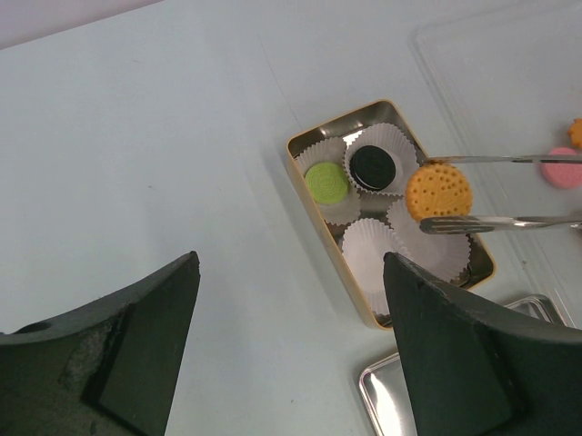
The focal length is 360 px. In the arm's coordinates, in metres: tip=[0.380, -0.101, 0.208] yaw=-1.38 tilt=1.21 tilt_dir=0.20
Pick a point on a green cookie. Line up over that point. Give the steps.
Green cookie: at (326, 179)
Where the gripper would land: (297, 307)
Offset right in the image ≈ 0.030 m
Offset up in the image ≈ 0.124 m
Image right, in the arm's axes = (cos(yaw), sin(yaw)) = (cos(-1.38), sin(-1.38)) = (0.190, -0.982)
Image up, in the arm's axes = (-sin(yaw), cos(yaw)) = (0.982, 0.190)
Move = offset right * image right + offset up * image up = 0.030 * (0.190, -0.982) + 0.124 * (0.982, 0.190) = (0.127, -0.006) m
Goal = tip + move = (0.380, -0.101) + (0.127, -0.006) = (0.507, -0.107) m
Distance to move = sqrt(0.127^2 + (-0.006)^2) = 0.127 m
Lined up to begin with (within 0.02 m)? 0.127 >= 0.02, so no
